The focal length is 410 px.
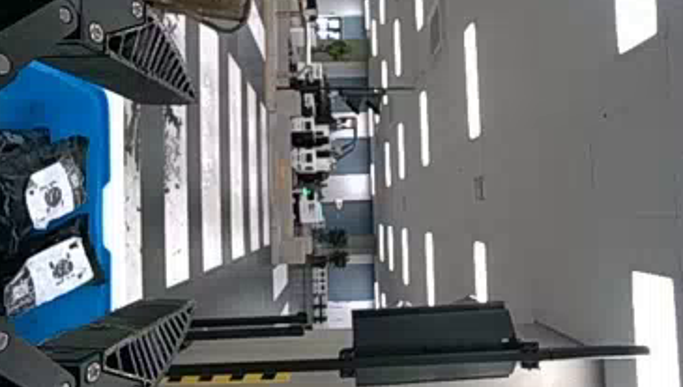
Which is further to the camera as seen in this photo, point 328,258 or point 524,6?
point 328,258

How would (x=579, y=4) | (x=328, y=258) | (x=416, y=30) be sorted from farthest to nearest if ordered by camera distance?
(x=328, y=258), (x=416, y=30), (x=579, y=4)

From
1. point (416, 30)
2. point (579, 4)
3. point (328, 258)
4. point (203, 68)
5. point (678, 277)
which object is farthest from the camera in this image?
point (328, 258)

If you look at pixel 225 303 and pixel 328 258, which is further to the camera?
pixel 328 258

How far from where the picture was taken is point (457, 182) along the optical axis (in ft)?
16.570

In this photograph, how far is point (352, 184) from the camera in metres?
11.645

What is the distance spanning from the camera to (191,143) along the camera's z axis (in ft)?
10.444

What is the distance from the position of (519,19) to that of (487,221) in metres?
1.901

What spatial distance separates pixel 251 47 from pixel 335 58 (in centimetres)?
516.0

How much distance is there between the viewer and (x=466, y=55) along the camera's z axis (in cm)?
462.5

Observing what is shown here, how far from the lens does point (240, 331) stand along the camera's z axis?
235.7 centimetres

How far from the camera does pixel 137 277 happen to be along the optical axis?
221.0cm

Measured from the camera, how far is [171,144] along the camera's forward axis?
9.169 ft

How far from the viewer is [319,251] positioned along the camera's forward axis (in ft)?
38.053

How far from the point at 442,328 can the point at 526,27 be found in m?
2.637

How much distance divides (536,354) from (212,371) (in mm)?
1346

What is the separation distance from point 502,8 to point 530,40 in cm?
67.3

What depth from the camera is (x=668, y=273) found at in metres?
1.920

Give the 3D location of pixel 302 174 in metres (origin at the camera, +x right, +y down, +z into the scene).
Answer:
(-0.958, -0.448, 9.860)

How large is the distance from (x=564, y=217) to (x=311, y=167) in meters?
7.252

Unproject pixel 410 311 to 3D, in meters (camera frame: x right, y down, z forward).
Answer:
(0.311, 0.532, 1.813)

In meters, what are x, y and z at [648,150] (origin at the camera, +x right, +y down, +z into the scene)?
(1.540, -0.215, 2.033)
